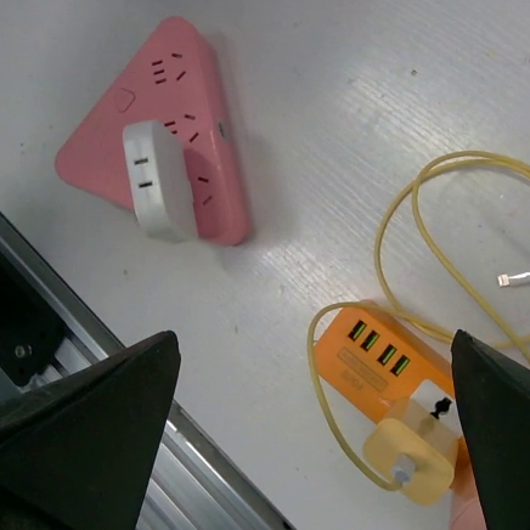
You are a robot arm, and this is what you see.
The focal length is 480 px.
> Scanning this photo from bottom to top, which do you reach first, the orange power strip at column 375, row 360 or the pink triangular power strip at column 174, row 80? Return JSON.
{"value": "the orange power strip"}
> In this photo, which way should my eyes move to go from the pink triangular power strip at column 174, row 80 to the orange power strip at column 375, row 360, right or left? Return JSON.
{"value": "right"}
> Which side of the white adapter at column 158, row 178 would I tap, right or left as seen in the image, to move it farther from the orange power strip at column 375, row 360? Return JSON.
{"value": "right"}
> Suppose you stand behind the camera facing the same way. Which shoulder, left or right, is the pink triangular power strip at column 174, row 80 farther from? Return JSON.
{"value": "right"}
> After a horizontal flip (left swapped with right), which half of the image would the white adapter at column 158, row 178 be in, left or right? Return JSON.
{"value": "right"}
